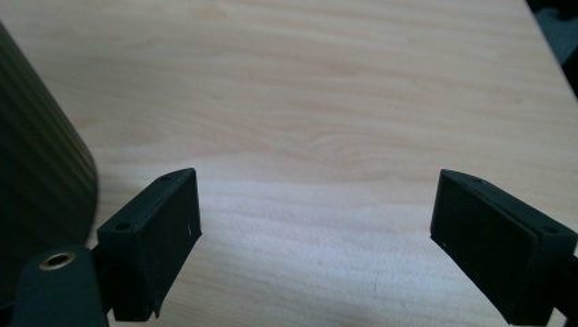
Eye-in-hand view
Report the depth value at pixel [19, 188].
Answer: about 11 cm
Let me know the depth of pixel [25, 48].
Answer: about 25 cm
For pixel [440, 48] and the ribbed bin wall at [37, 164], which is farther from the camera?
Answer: pixel [440, 48]
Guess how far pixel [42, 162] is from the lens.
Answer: about 12 cm
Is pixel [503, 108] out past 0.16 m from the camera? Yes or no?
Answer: yes
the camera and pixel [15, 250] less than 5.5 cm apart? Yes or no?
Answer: no
